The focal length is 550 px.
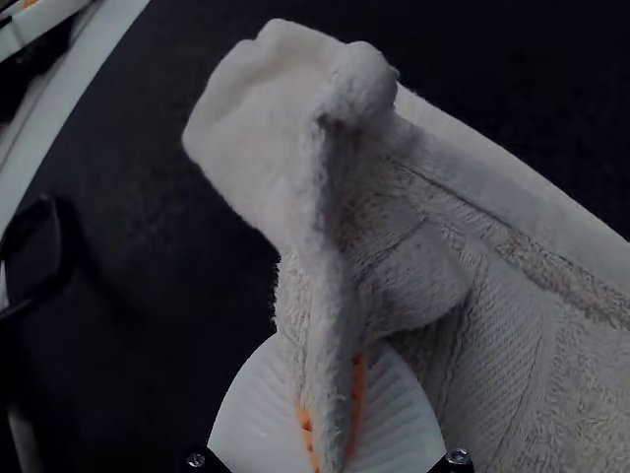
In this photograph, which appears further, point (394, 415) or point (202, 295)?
point (202, 295)

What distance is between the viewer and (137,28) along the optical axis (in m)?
0.424

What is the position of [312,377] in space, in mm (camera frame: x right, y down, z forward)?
(-2, 28, 114)

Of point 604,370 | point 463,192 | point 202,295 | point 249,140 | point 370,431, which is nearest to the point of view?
point 370,431

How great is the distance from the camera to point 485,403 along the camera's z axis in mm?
147

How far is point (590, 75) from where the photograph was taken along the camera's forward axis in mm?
176

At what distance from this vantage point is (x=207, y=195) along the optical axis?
0.289 metres

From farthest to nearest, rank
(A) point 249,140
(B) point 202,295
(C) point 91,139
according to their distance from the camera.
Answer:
1. (C) point 91,139
2. (B) point 202,295
3. (A) point 249,140

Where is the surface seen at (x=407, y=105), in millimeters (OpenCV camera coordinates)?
(31, -51, 192)

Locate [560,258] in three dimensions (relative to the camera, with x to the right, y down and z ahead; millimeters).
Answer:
(72, 4, 150)

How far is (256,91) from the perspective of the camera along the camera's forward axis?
21.3cm

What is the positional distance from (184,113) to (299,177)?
0.748 ft

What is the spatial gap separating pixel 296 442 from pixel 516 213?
0.317 feet

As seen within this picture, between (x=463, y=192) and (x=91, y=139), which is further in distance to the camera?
(x=91, y=139)

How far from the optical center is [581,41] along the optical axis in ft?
0.592

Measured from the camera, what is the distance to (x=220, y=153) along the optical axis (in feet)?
0.743

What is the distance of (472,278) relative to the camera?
0.155 m

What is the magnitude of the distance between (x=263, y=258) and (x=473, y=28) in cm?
14.3

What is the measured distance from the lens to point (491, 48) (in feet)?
0.674

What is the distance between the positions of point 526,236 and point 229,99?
0.435ft

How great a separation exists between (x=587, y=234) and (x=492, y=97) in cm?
7.6

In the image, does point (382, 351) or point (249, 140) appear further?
point (249, 140)

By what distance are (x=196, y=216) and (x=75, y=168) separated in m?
0.195
